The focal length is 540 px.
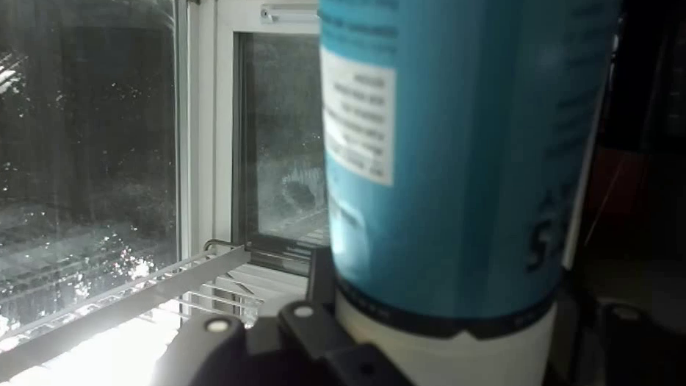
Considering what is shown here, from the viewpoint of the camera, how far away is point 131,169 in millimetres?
624

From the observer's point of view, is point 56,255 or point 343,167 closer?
point 343,167

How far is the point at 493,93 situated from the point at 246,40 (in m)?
0.584

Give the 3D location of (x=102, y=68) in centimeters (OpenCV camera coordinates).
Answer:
(-25.2, -13.1, 56.4)

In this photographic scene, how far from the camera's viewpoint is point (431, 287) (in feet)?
0.347

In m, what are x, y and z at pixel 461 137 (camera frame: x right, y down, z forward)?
(0.020, -0.009, 0.091)

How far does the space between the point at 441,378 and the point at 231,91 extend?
1.888 feet

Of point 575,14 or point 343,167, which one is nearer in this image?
point 575,14

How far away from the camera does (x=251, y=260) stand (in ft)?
2.228

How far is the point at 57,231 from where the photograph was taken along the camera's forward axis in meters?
0.557

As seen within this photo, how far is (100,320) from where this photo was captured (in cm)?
47.3

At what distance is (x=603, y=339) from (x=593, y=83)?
0.049 meters

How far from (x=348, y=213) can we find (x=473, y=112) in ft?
0.115

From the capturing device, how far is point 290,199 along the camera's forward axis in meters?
0.660

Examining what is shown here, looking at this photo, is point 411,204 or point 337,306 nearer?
point 411,204

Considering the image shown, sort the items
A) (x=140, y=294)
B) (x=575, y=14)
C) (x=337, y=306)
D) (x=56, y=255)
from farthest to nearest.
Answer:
(x=56, y=255) > (x=140, y=294) > (x=337, y=306) > (x=575, y=14)

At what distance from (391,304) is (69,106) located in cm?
52.5

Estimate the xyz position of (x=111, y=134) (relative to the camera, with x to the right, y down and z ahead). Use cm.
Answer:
(-25.6, -6.4, 59.0)

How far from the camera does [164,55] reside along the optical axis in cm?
63.3

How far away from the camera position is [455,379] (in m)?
0.114

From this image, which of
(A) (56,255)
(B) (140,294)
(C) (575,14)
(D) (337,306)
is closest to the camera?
(C) (575,14)

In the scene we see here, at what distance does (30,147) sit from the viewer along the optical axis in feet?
1.679

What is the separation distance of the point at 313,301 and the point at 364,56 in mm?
60
